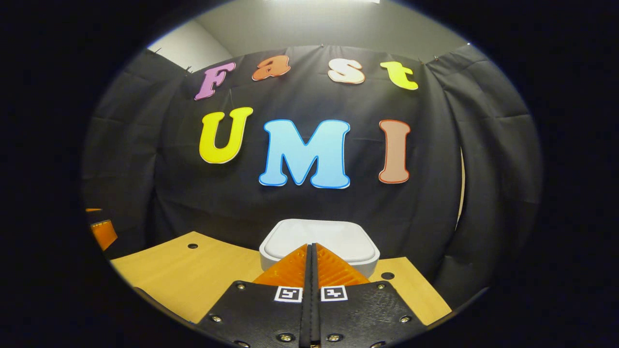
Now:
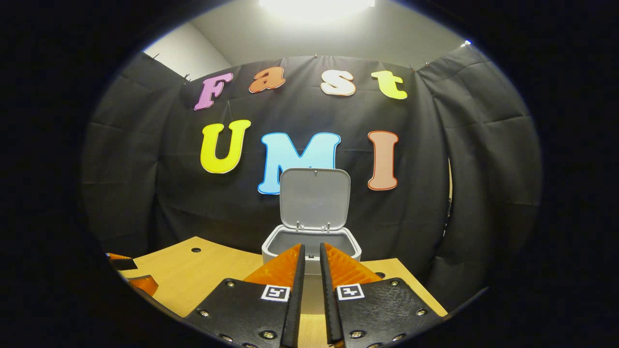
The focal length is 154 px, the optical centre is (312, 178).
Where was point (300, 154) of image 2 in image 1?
[305, 142]
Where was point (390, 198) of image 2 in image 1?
[401, 193]
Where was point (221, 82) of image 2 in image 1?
[223, 71]
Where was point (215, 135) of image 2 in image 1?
[215, 124]
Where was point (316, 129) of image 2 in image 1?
[323, 116]
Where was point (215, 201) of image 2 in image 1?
[214, 194]
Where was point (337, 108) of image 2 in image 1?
[346, 95]
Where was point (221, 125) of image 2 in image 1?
[222, 114]
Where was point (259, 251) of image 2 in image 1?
[258, 248]
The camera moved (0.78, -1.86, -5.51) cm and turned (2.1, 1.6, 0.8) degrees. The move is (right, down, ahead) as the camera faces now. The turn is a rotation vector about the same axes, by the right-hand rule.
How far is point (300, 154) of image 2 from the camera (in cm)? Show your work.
Same point in image 1: (305, 142)
Lens distortion: too large to triangulate
Estimated depth ≈ 63.3 cm
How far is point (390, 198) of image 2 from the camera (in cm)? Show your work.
Same point in image 1: (401, 193)
Lens distortion: too large to triangulate
Estimated depth ≈ 64.0 cm
